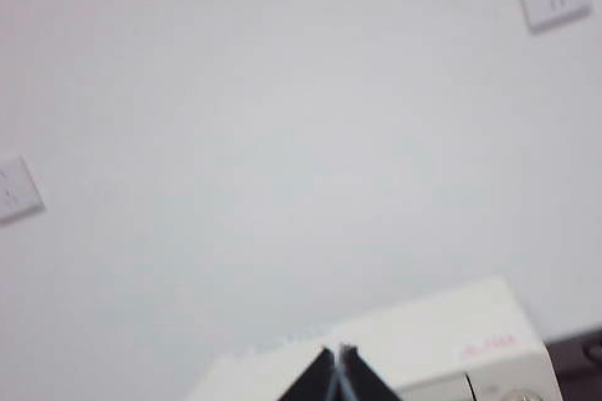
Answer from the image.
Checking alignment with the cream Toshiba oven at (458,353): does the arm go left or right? Looks like right.
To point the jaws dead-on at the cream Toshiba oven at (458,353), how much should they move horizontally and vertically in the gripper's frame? It's 0.099 m to the right and 0.178 m down.
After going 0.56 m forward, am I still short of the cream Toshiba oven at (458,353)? No
